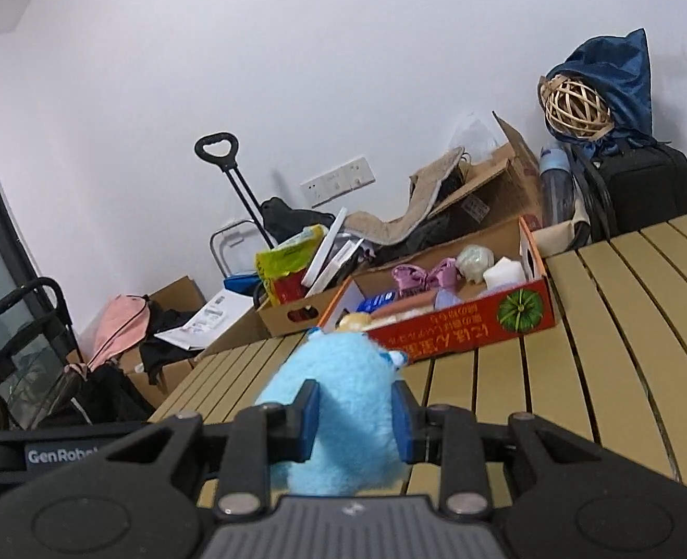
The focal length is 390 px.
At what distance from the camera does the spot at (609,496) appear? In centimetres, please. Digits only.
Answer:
5
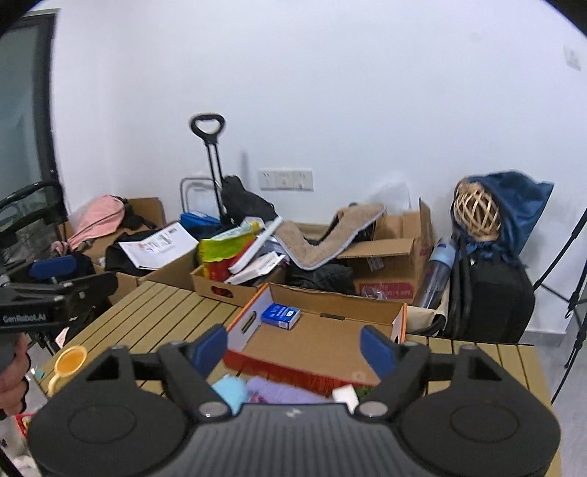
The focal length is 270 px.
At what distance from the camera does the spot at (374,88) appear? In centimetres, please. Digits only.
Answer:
81
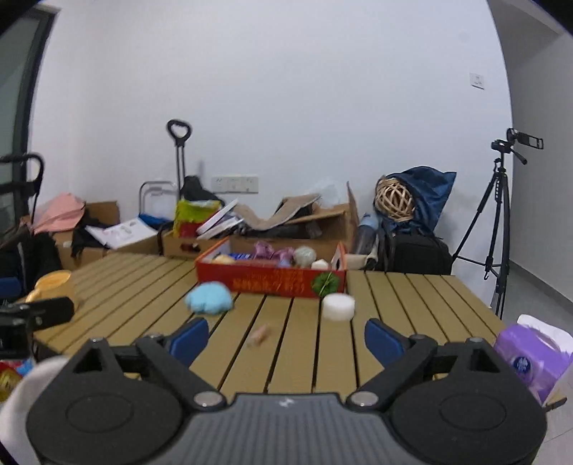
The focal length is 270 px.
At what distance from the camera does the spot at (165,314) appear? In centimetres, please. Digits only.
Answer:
46
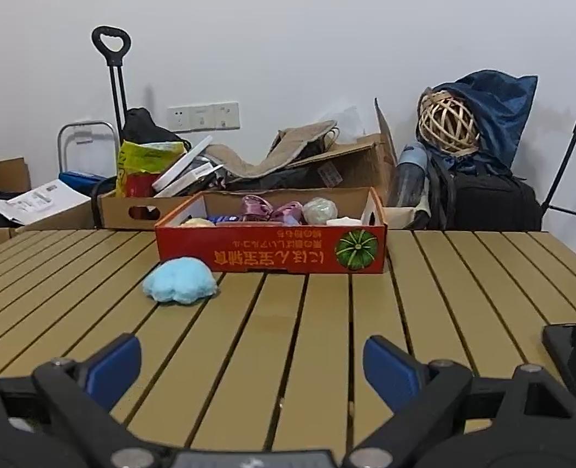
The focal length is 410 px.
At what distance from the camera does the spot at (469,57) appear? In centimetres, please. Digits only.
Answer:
109
